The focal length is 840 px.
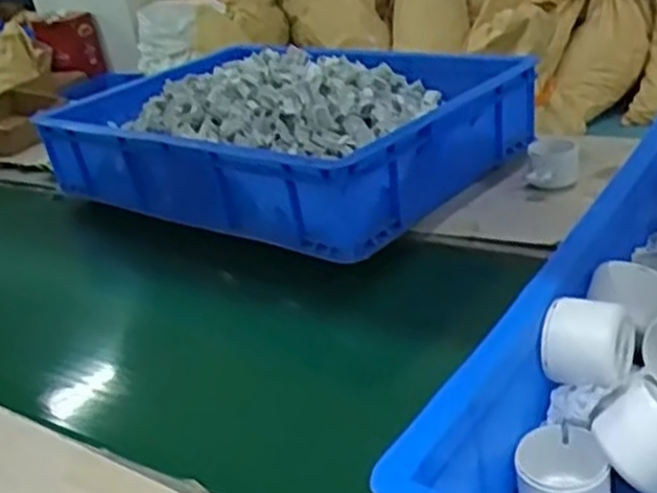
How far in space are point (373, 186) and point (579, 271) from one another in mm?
301

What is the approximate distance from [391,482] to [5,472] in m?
0.40

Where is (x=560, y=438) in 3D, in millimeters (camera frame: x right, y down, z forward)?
(155, 128, 555)

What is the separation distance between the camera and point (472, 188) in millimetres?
1001

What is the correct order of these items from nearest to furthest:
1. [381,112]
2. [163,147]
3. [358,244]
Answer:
[358,244] < [163,147] < [381,112]

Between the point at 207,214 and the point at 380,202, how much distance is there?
0.24 m

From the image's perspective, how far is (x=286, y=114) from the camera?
40.80 inches

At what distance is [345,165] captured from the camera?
2.746 ft

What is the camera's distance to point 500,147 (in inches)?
41.40

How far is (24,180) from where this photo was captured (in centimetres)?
131.6

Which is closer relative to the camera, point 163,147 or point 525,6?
point 163,147

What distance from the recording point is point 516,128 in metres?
1.07

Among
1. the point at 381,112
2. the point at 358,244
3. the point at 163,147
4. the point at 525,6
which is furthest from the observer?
the point at 525,6

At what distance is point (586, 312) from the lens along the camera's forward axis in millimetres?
543

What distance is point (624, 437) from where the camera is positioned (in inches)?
19.80

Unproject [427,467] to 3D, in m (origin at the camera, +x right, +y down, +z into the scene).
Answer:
(0.053, 0.119, 0.448)

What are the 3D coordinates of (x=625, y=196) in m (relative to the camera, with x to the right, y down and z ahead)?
(0.246, -0.041, 0.687)

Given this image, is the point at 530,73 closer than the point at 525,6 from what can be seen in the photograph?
Yes

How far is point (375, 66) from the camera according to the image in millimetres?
1142

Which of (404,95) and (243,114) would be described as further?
(404,95)

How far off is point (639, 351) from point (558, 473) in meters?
0.10

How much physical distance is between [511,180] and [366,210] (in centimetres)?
22.5

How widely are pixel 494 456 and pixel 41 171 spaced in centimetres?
98.2
